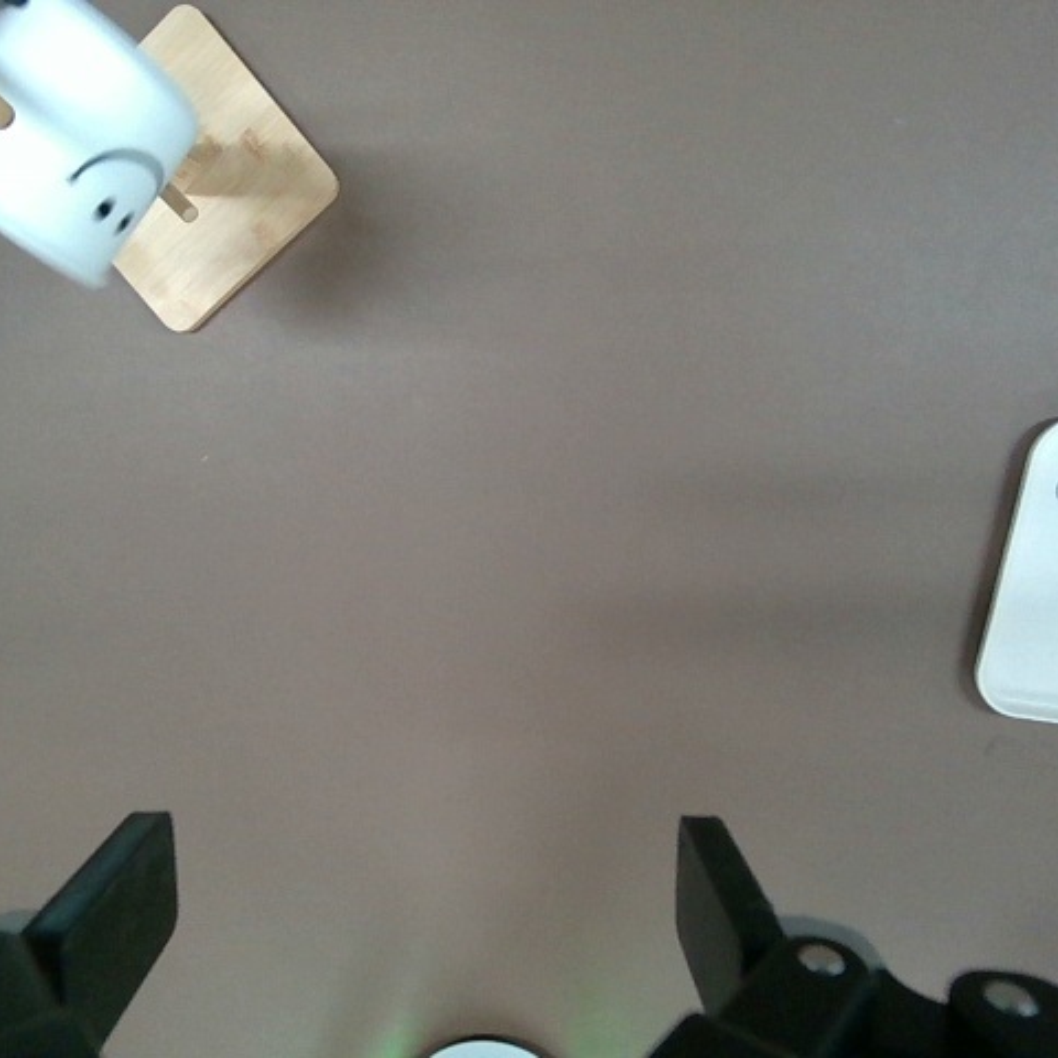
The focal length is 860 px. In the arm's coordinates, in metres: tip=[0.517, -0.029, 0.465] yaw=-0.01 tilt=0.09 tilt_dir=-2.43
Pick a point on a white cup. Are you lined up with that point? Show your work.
White cup: pixel (65, 181)
Spot straight below the gripper: (509, 528)
Offset right in the image ≈ -0.159 m
Offset up in the image ≈ 0.177 m
Image right, in the arm's axes = (cos(yaw), sin(yaw)) = (cos(-0.01), sin(-0.01)) = (1.000, -0.010)
Image up, in the arm's axes = (-sin(yaw), cos(yaw)) = (0.010, 1.000)
Move = offset right · image right + offset up · image up = -0.159 · (1.000, -0.010) + 0.177 · (0.010, 1.000) = (-0.157, 0.179) m
Goal = tip + move = (0.517, -0.029) + (-0.157, 0.179) = (0.360, 0.150) m
Distance to move = √((-0.157)² + 0.179²) = 0.238 m
Lined up (within 0.02 m)? 0.238 ≥ 0.02, so no
